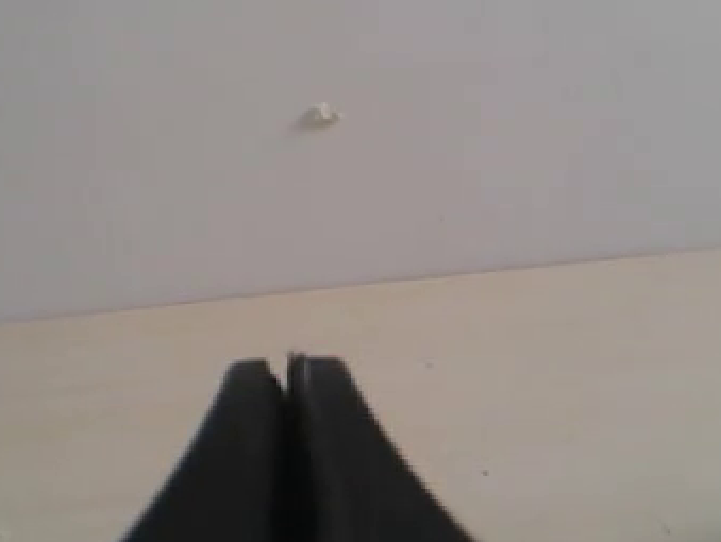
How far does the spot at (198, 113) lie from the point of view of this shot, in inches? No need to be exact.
26 in
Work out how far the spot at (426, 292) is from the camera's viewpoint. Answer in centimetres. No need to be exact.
73 cm
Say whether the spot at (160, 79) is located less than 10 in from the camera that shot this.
No
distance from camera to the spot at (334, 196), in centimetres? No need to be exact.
70 cm
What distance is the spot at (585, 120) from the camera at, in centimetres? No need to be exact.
72 cm
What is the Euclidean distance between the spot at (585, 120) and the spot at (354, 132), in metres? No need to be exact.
0.16 m
